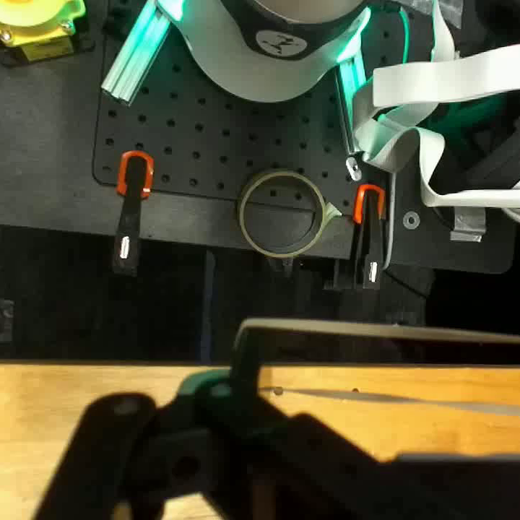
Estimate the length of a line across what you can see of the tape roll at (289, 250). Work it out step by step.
True size ≈ 8.4 cm
Edge pixels: (250, 244), (311, 183)
Size in the image = √((311 − 250)² + (244 − 183)²) = 86 px
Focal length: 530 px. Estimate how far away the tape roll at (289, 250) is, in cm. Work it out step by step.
Depth = focal length × true size ÷ size in the image = 530 × 8.4 ÷ 86 = 51.8 cm
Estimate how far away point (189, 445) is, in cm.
10.7
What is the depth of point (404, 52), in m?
0.545
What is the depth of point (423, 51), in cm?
55.2
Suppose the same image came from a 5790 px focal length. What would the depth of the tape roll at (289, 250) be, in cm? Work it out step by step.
Depth = focal length × true size ÷ size in the image = 5790 × 8.4 ÷ 86 = 565.5 cm
